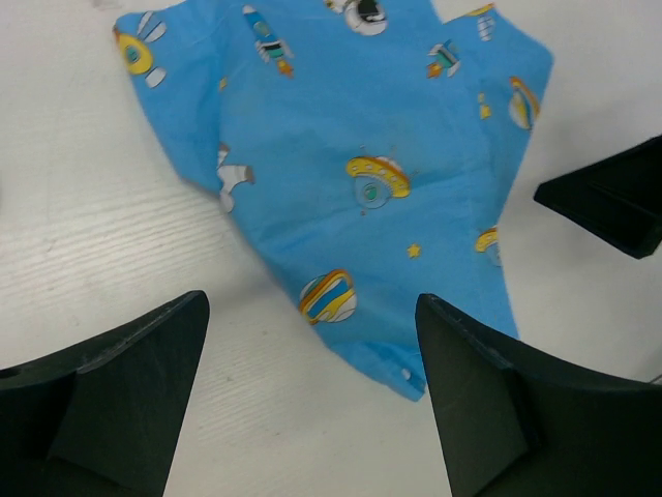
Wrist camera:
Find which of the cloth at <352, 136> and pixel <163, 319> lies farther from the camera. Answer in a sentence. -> In terms of distance to the camera, between the cloth at <352, 136> and pixel <163, 319> the larger belongs to the cloth at <352, 136>.
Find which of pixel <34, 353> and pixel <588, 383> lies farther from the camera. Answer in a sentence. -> In terms of distance to the camera, between pixel <34, 353> and pixel <588, 383> the larger belongs to pixel <34, 353>.
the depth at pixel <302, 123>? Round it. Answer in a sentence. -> The distance from the camera to pixel <302, 123> comes out to 30 cm.
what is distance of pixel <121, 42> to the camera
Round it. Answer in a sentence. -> In camera coordinates, pixel <121, 42> has a depth of 26 cm.
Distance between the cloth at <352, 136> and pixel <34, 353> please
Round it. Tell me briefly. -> Straight-line distance, the cloth at <352, 136> to pixel <34, 353>: 26 cm.
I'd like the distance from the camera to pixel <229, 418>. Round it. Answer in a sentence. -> By my estimate, pixel <229, 418> is 28 cm from the camera.
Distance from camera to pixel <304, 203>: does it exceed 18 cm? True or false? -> True.
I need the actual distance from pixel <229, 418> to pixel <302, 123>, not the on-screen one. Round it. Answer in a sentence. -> The vector from pixel <229, 418> to pixel <302, 123> has a length of 22 cm.
